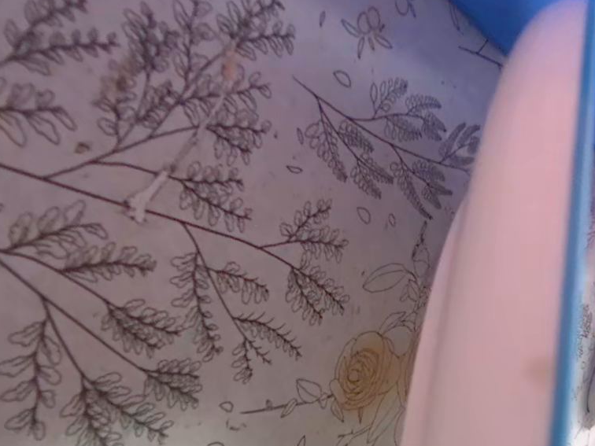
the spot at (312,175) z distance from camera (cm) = 14.8
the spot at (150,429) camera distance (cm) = 13.1
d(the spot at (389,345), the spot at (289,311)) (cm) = 4.8
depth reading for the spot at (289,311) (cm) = 15.0
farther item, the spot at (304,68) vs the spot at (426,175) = spot at (426,175)
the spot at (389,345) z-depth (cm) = 18.0
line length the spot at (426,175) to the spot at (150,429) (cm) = 10.9
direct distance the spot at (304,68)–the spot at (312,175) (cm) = 2.5
